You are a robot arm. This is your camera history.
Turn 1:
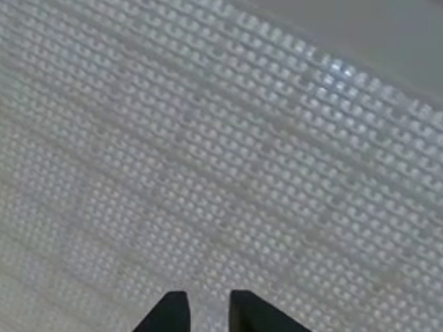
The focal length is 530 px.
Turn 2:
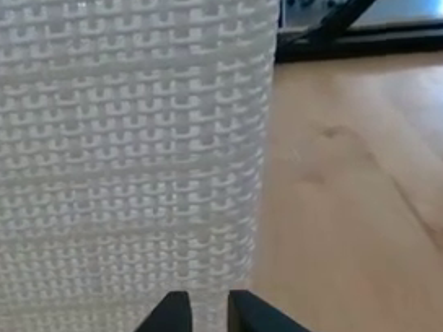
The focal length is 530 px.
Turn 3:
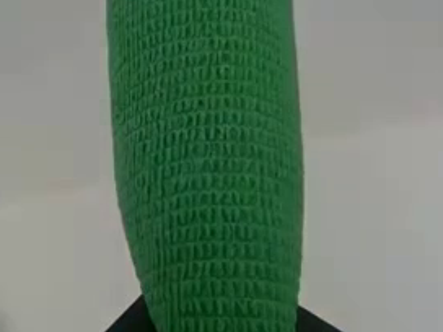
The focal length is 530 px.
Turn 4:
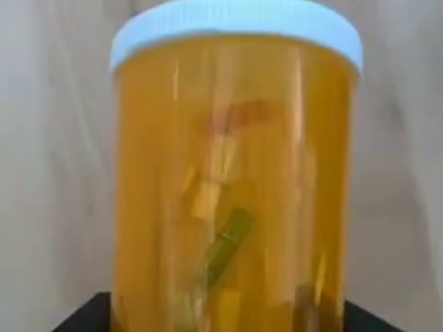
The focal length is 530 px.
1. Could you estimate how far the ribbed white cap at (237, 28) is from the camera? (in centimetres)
Around 7.9 cm
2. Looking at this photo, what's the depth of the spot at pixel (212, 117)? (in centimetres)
Around 7.8 cm
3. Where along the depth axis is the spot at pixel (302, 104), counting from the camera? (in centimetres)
Around 8.0 cm
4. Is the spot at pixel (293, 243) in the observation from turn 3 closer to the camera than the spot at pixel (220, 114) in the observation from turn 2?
Yep
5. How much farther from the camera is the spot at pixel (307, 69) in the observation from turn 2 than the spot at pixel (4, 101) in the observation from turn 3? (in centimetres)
38.3 cm
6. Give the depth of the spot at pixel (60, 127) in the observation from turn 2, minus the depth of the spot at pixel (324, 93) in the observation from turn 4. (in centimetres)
4.2 cm
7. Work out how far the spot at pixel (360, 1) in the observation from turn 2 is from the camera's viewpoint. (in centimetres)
Around 67.9 cm
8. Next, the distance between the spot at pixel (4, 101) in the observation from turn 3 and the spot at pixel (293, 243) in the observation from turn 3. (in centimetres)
Around 23.7 cm
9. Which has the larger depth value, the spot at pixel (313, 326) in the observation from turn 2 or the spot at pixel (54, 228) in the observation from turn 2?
The spot at pixel (313, 326) in the observation from turn 2
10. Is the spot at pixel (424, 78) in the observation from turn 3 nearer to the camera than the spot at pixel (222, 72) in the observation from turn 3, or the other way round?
The spot at pixel (222, 72) in the observation from turn 3
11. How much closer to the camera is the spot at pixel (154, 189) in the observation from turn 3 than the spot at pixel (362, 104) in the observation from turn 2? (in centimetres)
46.6 cm
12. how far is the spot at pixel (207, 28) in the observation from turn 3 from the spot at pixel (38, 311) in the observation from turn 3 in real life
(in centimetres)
Around 20.5 cm
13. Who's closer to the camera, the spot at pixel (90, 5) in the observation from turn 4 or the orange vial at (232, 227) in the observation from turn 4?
The orange vial at (232, 227) in the observation from turn 4
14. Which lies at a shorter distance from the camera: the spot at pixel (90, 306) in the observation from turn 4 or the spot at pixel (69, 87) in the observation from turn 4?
The spot at pixel (90, 306) in the observation from turn 4
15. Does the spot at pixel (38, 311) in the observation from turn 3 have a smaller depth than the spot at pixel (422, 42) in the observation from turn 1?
Nope
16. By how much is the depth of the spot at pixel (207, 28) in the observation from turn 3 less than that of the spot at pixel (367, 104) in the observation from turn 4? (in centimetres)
5.0 cm
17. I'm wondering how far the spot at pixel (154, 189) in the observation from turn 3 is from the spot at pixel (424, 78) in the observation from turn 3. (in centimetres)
Around 24.5 cm
